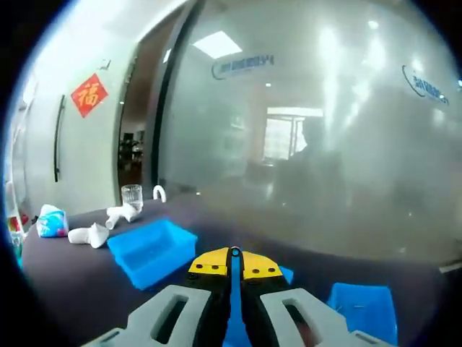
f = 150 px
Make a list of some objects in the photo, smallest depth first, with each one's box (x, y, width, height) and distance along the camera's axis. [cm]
blue plastic bin: [108, 220, 90, 70], 26.0 cm
white plastic pipe fitting: [105, 204, 34, 26], 37.1 cm
clear drinking glass: [121, 184, 23, 29], 43.8 cm
white curved hook: [153, 185, 13, 18], 62.3 cm

